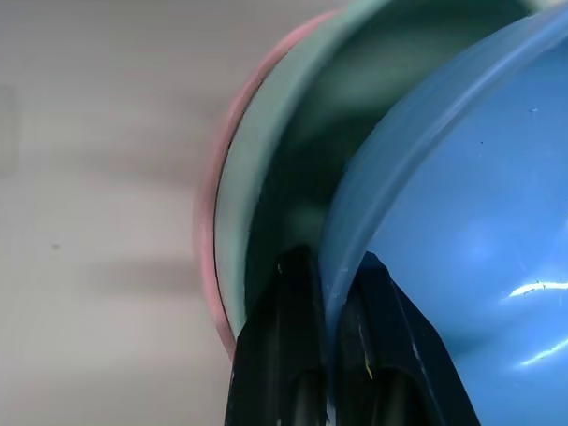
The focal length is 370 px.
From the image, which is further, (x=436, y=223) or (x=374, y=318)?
(x=436, y=223)

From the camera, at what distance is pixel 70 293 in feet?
0.464

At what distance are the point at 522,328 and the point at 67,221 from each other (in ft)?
0.585

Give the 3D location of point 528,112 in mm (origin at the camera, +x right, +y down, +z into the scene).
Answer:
(75, -31, 112)

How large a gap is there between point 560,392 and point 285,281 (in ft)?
0.420

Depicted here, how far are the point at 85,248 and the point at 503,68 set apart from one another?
0.147 metres

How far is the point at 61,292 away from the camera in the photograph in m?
0.140

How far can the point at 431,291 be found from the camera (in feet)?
0.423

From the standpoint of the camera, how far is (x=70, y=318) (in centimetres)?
14.1

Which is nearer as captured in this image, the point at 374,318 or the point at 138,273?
the point at 374,318

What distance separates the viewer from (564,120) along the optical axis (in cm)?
11.3

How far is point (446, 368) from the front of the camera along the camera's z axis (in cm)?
6.1

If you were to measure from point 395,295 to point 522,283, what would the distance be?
0.310 feet

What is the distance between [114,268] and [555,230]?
6.50 inches

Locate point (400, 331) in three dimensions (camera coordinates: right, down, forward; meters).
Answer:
(0.020, 0.020, 0.063)

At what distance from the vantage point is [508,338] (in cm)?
13.6

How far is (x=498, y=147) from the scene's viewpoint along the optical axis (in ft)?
0.384

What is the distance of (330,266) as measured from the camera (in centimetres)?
7.0

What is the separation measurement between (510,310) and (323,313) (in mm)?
105

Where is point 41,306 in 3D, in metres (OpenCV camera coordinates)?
(-0.091, 0.035, 0.137)

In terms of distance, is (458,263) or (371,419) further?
(458,263)
